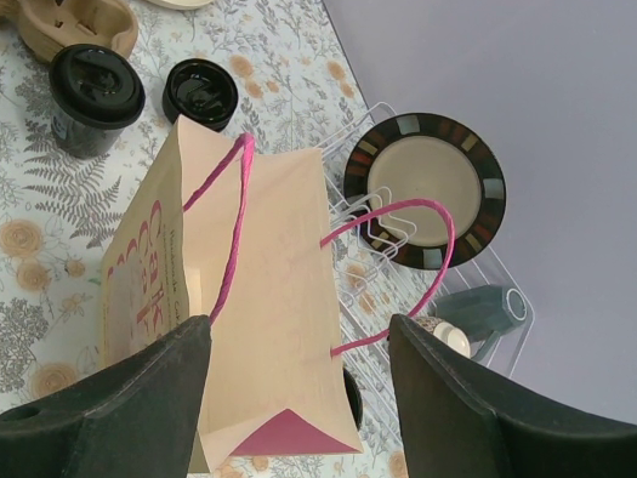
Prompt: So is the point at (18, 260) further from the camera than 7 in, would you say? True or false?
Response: true

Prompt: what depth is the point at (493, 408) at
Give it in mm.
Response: about 77 mm

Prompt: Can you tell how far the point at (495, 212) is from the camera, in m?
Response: about 0.621 m

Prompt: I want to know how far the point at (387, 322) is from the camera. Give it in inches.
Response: about 27.7 in

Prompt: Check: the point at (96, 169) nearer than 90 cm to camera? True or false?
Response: true

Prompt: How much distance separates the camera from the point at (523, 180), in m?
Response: about 0.722 m

